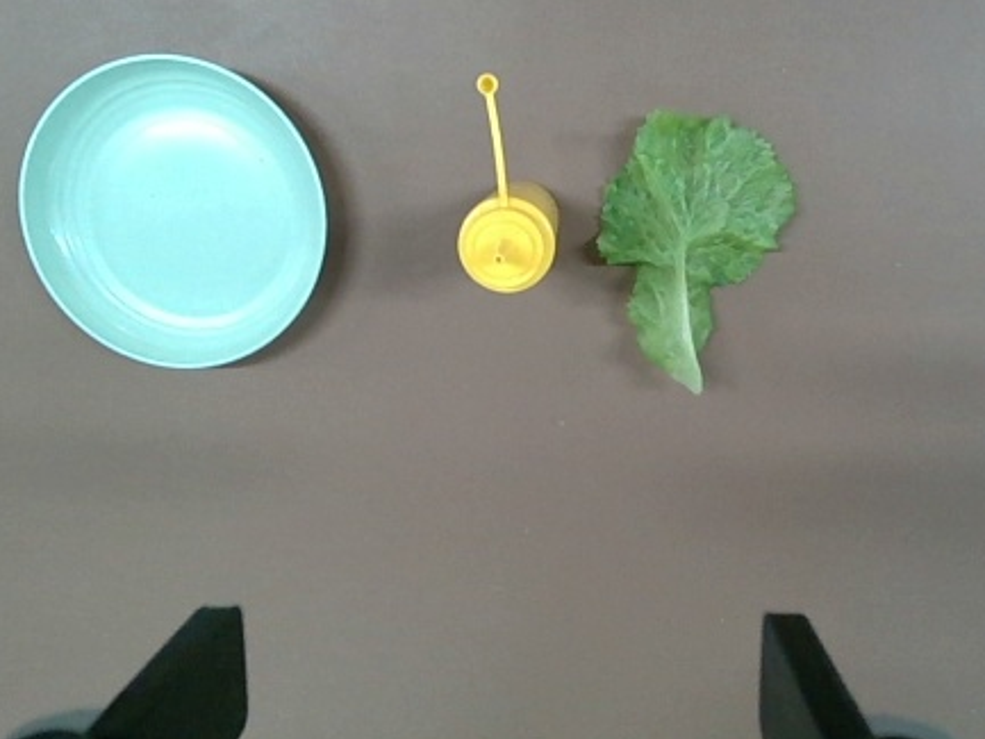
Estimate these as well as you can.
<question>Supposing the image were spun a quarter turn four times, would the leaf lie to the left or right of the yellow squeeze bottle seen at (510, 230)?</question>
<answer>right</answer>
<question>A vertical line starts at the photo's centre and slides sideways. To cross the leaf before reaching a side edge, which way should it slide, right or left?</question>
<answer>right</answer>
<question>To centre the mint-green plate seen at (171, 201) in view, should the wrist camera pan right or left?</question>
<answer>left</answer>
